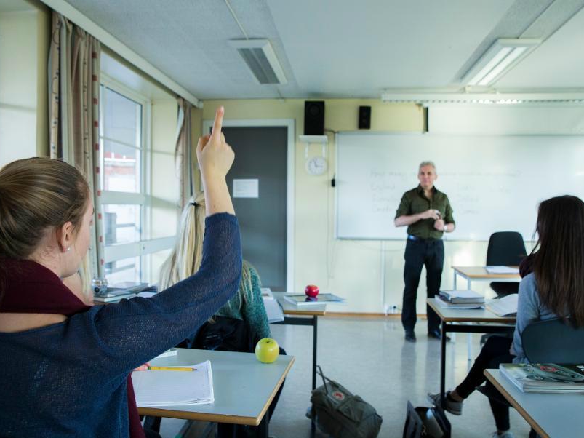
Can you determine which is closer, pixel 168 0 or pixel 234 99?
pixel 168 0

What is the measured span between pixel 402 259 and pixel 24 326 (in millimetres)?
4681

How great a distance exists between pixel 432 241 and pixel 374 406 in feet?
6.46

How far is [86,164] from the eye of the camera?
117 inches

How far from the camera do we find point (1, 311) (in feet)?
2.30

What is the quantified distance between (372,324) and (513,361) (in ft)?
9.05

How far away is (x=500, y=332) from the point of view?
8.57 ft

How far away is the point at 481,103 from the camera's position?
15.7 feet

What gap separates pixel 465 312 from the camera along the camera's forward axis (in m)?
2.40

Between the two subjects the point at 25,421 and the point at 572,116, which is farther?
the point at 572,116

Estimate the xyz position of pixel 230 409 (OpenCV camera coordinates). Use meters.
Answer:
(-0.17, 0.51, 1.19)

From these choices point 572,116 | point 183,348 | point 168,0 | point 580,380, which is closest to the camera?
point 580,380

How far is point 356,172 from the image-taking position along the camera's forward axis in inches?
198

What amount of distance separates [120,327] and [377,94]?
4.66 metres

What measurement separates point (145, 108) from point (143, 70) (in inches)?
38.3

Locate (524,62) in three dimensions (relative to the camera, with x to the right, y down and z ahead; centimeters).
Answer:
(204, -137, 382)

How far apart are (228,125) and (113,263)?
6.98 feet

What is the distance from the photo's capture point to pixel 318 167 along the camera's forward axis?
16.7ft

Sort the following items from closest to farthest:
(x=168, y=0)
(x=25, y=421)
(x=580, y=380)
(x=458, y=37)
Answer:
(x=25, y=421)
(x=580, y=380)
(x=168, y=0)
(x=458, y=37)

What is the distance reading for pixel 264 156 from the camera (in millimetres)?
5226

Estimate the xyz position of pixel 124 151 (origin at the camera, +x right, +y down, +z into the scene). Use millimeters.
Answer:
(-1657, -667, 4355)

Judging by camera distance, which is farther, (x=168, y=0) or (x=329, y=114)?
(x=329, y=114)

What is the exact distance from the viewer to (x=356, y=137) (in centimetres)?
504
